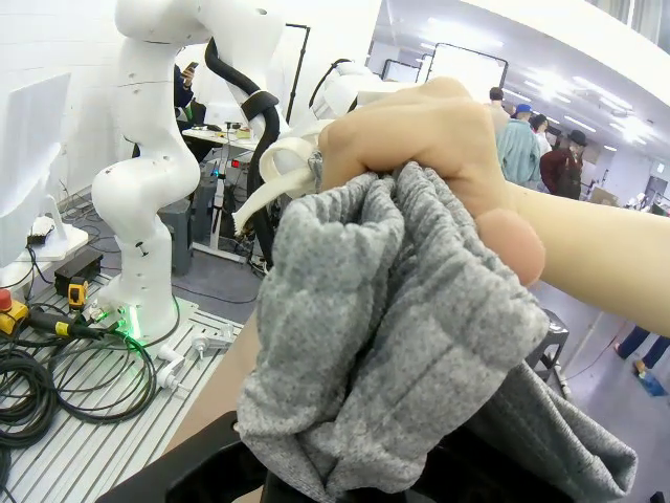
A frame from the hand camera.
Q: What distance is there between the surface at (556, 355) and the surface at (48, 285)? Roughly is fine.
A: Around 2.5 meters.
Q: Tell me: the surface at (560, 391) or the surface at (599, 130), which is nearer the camera?
A: The surface at (560, 391).
Q: Give the 3D distance separating the surface at (211, 166) and the surface at (599, 130). Roughly is fine.
A: Around 5.8 meters.
Q: The surface at (617, 63): less than 2 meters from camera?
A: No.
Q: Quick check: how far is the surface at (560, 391) from the surface at (617, 63)? Roughly is fine.
A: Around 3.2 meters.
Q: How far does the surface at (523, 176) lie from the point of view of this shot? Roughly is fine.
A: Around 3.5 meters.
Q: Who's closer to the camera, the surface at (556, 355) or the surface at (211, 166)?
A: The surface at (556, 355).
Q: Distance of the surface at (48, 285) from camera < 2 meters?
A: Yes.
